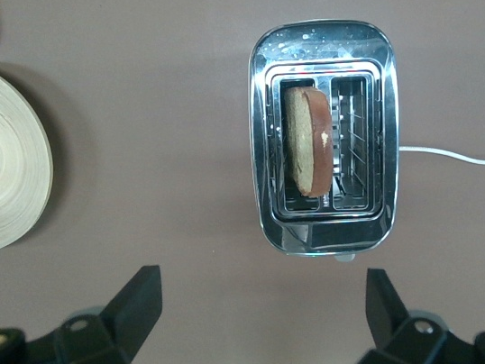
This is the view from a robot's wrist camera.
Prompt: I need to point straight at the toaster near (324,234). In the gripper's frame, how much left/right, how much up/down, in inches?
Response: right: 1.9, down: 2.2

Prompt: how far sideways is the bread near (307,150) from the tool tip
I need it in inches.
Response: right: 1.1

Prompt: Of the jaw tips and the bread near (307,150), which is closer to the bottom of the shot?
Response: the jaw tips

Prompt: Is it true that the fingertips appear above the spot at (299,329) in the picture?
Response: yes

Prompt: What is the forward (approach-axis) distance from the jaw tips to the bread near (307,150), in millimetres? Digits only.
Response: 163

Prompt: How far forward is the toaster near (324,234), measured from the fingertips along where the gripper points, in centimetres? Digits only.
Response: 20.6

